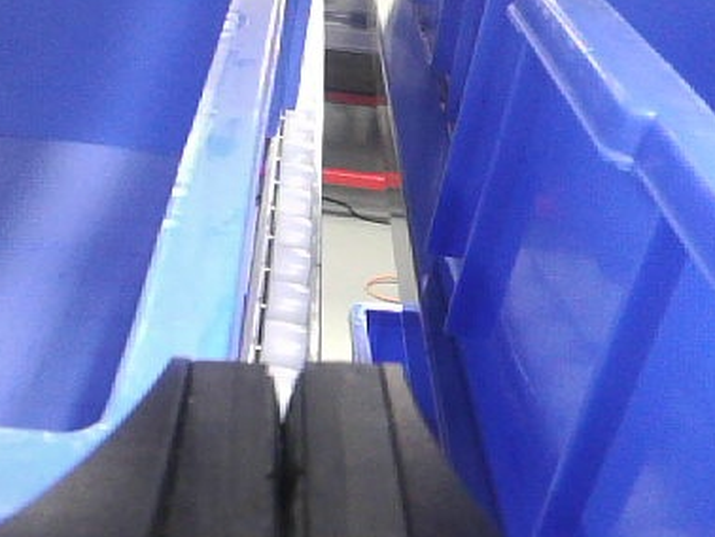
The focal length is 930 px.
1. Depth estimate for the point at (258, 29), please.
I'd say 300 mm.
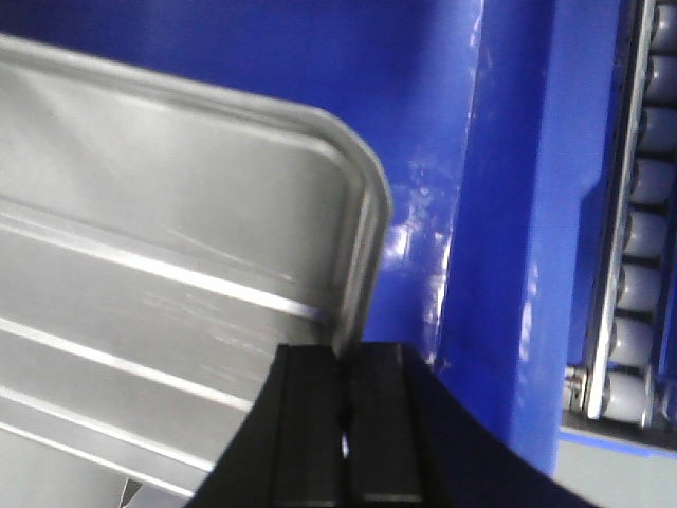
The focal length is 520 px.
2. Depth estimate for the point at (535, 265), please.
I'd say 165 mm.
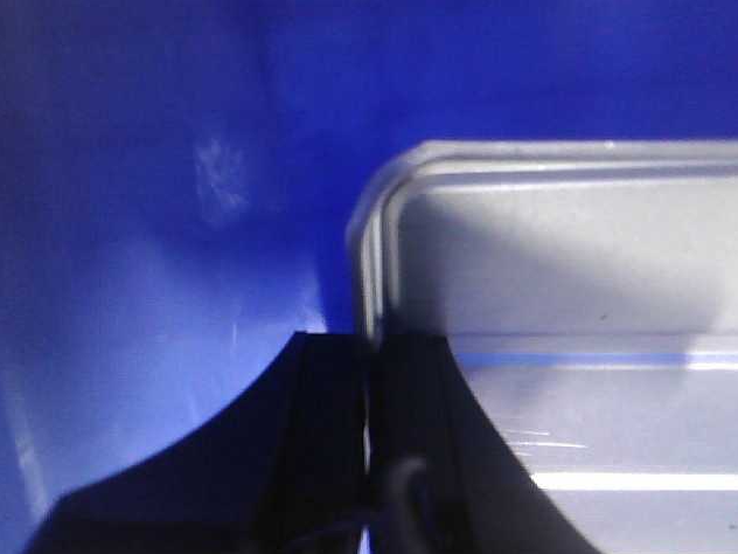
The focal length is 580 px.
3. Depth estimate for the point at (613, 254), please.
I'd say 114 mm.
